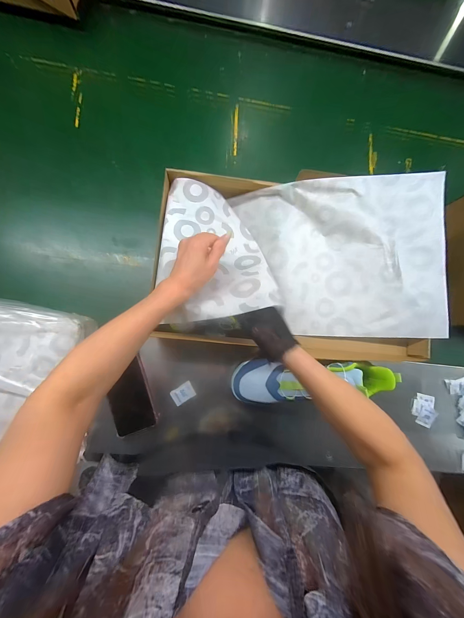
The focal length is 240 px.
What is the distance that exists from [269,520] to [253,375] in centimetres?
27.0

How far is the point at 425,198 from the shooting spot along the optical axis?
0.437 m

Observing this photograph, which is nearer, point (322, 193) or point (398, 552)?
point (398, 552)

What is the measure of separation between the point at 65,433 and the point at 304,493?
23.3 cm

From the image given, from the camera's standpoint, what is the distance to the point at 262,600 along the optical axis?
144 mm

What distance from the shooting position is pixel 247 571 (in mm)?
157

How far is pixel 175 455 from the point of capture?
18.33 inches

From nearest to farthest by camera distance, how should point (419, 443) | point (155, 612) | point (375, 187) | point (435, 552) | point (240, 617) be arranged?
point (155, 612) < point (240, 617) < point (435, 552) < point (375, 187) < point (419, 443)

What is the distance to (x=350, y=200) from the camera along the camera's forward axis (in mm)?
442

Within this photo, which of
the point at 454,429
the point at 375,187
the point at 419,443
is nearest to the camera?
the point at 375,187

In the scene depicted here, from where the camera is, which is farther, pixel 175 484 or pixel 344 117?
pixel 344 117

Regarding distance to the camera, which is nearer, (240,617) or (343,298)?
(240,617)

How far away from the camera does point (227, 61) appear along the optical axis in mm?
636

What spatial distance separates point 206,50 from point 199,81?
7.3cm

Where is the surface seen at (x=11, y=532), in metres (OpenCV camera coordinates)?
(-0.144, 0.147, 0.158)

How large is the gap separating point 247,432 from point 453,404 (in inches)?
19.32

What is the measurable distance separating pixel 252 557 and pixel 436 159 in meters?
0.960

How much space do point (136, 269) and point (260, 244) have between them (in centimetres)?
27.7

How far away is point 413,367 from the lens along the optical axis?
2.137 ft

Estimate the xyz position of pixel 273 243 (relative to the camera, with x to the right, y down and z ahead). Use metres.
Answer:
(0.080, -0.125, 0.462)

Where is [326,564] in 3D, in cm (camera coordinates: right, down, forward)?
(6.5, 17.6, 16.6)

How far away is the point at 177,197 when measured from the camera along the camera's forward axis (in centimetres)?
46.0

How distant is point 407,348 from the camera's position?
0.464 meters
